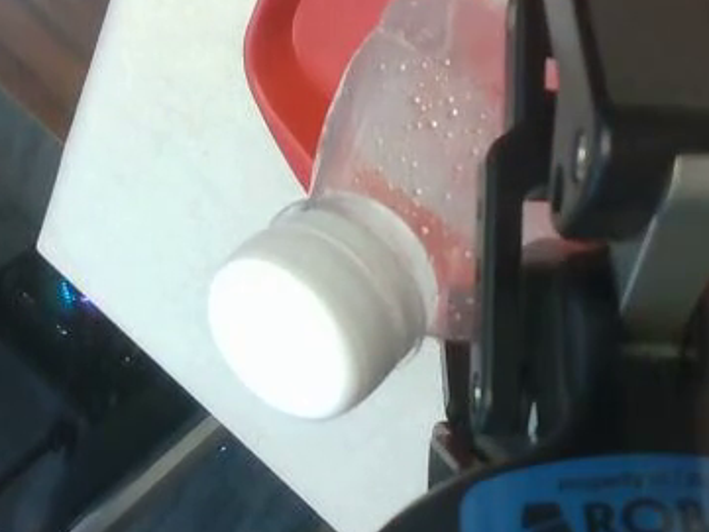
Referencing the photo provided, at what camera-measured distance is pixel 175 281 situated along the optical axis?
0.603 meters

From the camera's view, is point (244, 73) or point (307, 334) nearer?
point (307, 334)

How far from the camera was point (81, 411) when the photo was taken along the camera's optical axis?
56.27 inches

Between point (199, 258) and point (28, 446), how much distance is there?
102.8 centimetres

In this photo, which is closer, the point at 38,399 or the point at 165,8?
the point at 165,8

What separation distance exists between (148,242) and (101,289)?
0.063 metres

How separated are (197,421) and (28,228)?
0.631m

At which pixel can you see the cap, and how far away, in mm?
(307,315), 185 mm

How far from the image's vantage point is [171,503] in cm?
241.3

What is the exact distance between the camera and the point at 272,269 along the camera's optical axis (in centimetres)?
18.5

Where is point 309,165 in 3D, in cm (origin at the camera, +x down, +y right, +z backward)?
(-3.9, -1.8, -46.8)

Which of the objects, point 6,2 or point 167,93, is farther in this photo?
point 6,2

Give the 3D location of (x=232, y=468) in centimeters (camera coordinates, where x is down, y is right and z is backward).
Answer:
(37.5, -22.5, -221.0)

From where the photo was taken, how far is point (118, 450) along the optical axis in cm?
156.6

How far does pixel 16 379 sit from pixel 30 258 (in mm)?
155

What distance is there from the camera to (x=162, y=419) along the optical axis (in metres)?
1.628

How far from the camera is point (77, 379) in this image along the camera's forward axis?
57.04 inches

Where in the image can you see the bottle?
(431, 144)

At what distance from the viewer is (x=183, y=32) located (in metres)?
0.509
